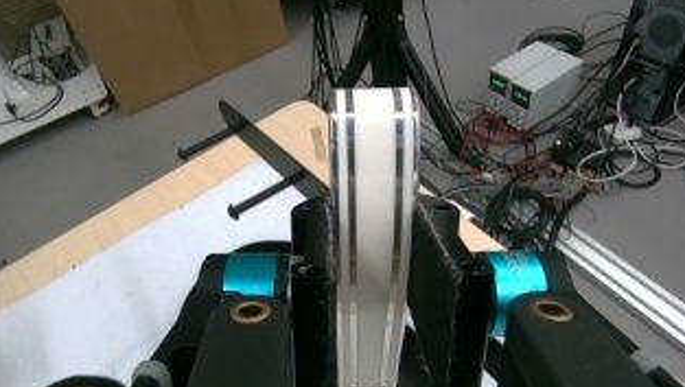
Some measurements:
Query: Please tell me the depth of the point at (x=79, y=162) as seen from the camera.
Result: ~1.67m
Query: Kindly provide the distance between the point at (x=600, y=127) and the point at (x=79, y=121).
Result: ~1.82m
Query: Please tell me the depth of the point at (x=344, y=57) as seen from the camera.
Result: ~1.87m
